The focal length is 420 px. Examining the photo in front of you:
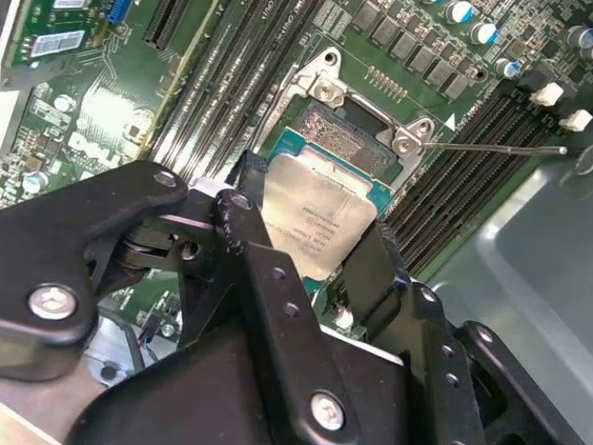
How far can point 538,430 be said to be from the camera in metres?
0.092

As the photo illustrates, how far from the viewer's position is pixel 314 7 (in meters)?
0.175

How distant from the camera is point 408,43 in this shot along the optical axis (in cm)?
18.0

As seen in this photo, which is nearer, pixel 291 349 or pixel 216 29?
pixel 291 349

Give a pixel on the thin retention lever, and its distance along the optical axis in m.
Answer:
(496,148), 0.205 m

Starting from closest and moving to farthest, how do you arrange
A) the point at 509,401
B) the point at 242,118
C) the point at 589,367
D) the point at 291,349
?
the point at 291,349
the point at 509,401
the point at 589,367
the point at 242,118

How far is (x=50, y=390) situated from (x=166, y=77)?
0.520 ft

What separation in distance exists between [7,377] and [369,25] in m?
0.178

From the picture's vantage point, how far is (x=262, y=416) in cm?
6.6

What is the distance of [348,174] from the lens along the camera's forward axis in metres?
0.146

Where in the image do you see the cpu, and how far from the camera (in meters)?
(318, 197), 0.147 meters

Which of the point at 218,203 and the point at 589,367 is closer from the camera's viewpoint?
the point at 218,203

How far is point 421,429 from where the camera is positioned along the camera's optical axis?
0.074 metres

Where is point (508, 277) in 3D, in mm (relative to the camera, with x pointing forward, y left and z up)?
(200, -101, -26)

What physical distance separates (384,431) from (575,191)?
17.2cm

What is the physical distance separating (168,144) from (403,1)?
12.2 centimetres

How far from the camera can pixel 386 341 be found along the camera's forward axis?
11.5 centimetres

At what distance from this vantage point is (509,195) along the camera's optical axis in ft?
0.728

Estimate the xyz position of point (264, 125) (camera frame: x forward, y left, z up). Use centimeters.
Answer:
(19.9, 1.5, 4.6)
